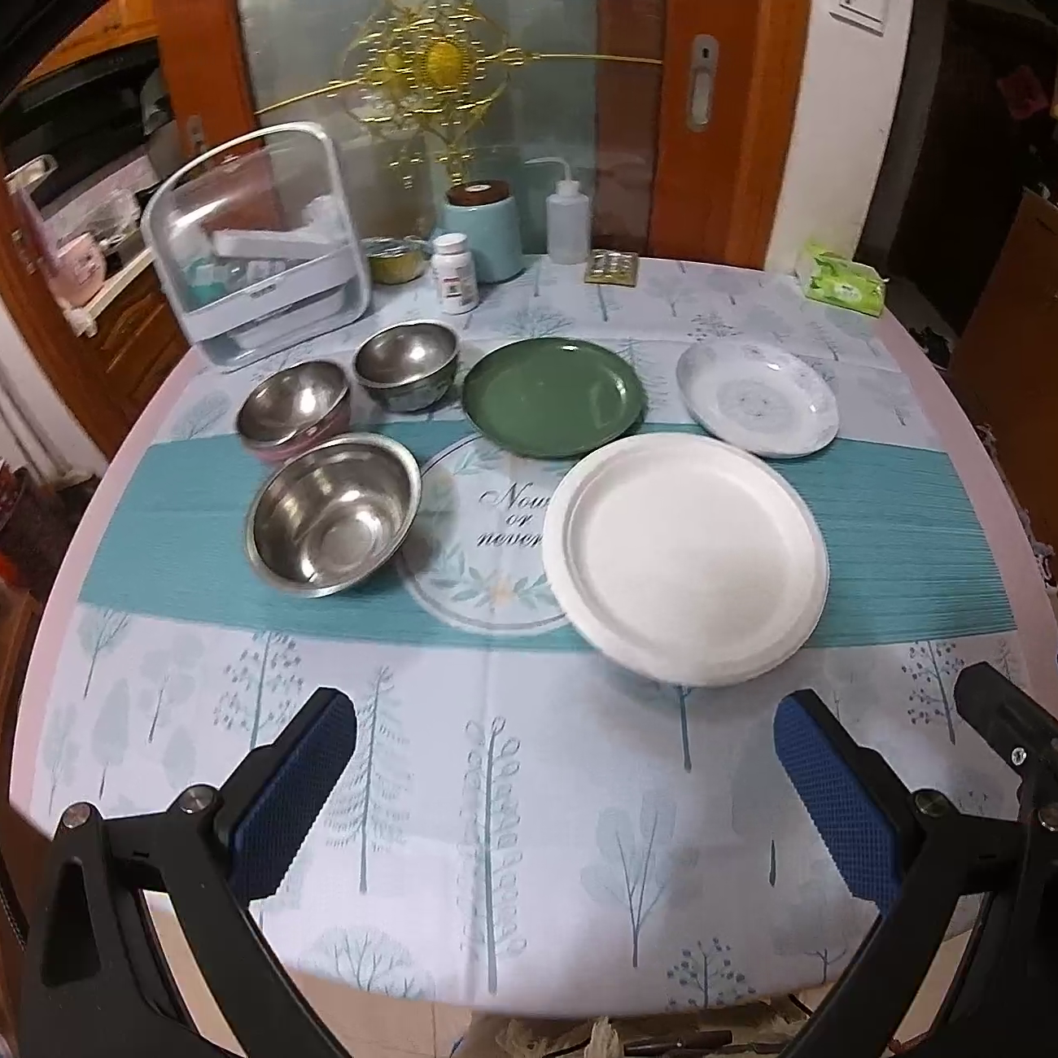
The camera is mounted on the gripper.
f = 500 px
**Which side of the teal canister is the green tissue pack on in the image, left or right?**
Right.

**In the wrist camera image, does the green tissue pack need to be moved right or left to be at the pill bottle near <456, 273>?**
Left.

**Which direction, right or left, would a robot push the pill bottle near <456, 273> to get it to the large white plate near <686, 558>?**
Right.

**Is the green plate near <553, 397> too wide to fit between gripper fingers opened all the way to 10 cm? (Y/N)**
Y.

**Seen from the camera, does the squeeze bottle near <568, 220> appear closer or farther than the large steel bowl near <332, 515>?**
Farther.

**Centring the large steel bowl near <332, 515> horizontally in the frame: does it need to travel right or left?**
Right.

